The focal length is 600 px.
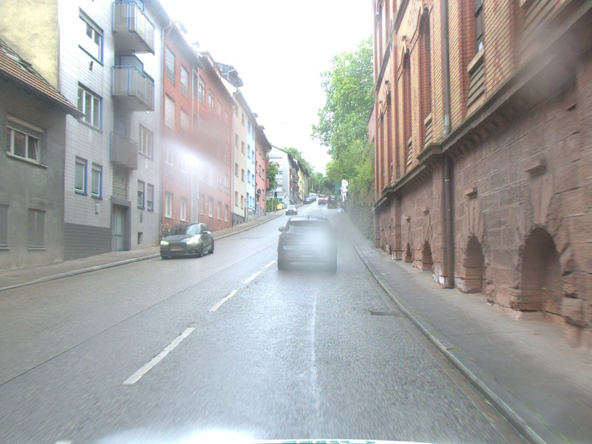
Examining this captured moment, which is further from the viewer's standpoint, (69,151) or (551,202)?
(69,151)

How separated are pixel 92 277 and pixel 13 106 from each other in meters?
5.63

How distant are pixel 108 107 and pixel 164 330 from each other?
1957cm

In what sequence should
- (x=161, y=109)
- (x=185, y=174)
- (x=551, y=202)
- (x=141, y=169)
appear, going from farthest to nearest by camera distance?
(x=185, y=174) > (x=161, y=109) > (x=141, y=169) > (x=551, y=202)

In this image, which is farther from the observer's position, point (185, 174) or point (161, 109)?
point (185, 174)

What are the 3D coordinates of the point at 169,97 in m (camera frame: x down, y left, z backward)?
(-7.11, 7.58, -35.84)

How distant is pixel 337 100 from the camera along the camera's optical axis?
78.2 meters

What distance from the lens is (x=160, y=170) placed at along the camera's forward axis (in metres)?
33.5

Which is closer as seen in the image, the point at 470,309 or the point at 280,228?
the point at 470,309

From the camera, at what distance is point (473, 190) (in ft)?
36.1

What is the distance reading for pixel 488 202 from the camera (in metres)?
10.4

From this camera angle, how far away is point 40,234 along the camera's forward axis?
19.7 meters

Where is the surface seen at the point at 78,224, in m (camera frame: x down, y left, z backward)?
(0.09, 8.23, -22.61)

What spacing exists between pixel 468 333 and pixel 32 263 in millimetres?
15505

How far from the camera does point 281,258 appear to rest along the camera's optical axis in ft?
56.9

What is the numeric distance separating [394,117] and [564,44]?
51.6ft

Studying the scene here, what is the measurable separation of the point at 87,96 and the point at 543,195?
74.7ft

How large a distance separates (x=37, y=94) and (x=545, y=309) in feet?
52.2

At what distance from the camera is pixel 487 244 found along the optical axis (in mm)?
10328

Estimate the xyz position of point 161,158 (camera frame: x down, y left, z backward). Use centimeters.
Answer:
(-341, 758, -3359)

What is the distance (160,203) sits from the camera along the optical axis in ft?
110

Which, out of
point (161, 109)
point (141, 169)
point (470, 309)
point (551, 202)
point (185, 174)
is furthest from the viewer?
point (185, 174)

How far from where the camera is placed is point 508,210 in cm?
926
